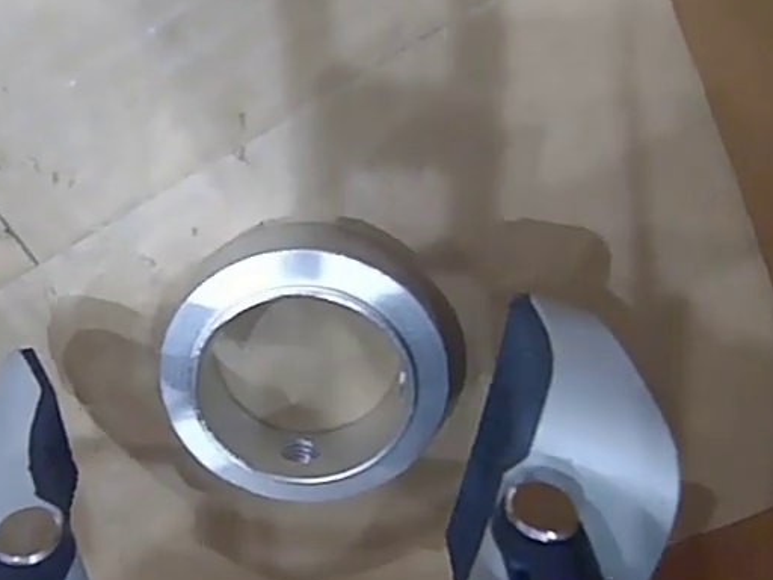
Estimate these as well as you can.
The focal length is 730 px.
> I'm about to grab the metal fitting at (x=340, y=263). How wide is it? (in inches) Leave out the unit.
2.1
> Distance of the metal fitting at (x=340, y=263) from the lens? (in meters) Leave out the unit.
0.123
